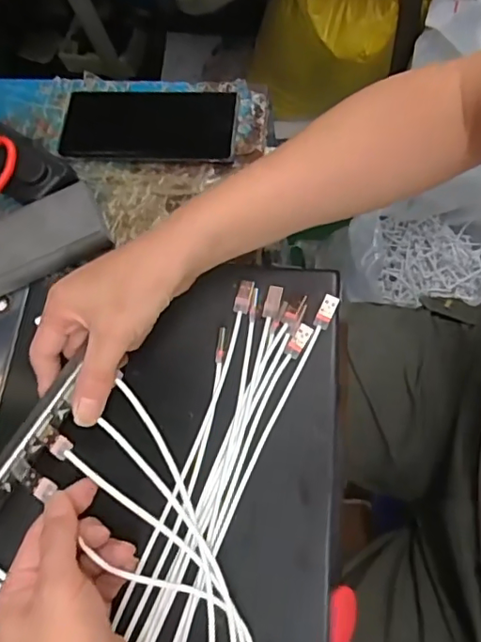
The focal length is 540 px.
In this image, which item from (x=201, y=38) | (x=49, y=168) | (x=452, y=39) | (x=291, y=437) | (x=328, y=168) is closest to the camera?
(x=328, y=168)

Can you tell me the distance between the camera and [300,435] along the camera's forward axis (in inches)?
16.28

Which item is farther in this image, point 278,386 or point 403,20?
point 403,20

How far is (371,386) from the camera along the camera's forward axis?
0.56 metres

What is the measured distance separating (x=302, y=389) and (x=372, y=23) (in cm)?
76.3

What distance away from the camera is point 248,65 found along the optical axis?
48.99 inches

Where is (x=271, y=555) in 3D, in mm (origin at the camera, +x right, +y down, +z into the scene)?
(26, 158, 399)

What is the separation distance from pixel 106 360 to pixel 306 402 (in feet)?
0.49

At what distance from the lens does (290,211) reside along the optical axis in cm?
38.7

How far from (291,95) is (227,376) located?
2.896 ft

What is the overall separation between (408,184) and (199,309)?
0.19 meters

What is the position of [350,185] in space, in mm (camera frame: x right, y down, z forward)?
(84, -102, 384)

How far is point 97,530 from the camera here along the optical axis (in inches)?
14.94

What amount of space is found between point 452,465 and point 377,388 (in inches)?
3.95

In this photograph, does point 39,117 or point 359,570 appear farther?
point 359,570

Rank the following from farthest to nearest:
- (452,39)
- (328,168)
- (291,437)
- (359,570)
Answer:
(452,39), (359,570), (291,437), (328,168)

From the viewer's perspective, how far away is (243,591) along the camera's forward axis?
394 mm

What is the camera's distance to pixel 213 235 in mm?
371

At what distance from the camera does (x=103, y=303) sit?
0.37 m

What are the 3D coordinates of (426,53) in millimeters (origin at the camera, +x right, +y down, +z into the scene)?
(324, -466, 847)

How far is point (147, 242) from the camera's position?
14.66 inches

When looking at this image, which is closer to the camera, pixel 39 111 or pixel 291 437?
pixel 291 437

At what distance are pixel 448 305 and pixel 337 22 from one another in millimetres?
590
